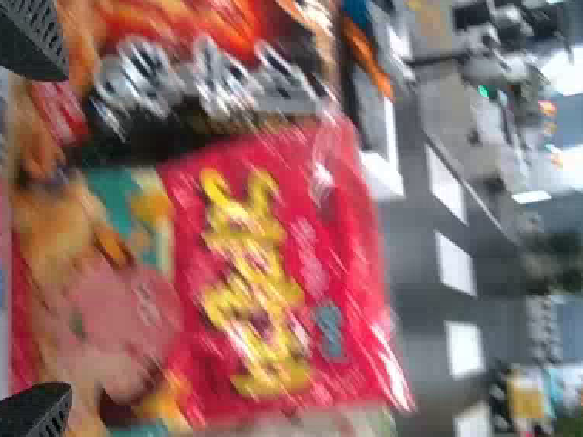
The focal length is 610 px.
How much distance separates the camera from the pink bag @ [259, 280]? Give it in mm.

about 341 millimeters

What distance separates the spot at pixel [542, 399] from the camera? Give it in mm.

about 6860 millimeters

please estimate depth for the spot at pixel [353, 292]
Give it in mm.

about 352 millimeters

How far apart, point to point, are the spot at pixel [353, 280] and the pink bag @ [259, 280]? Give it in mm.

about 56 millimeters

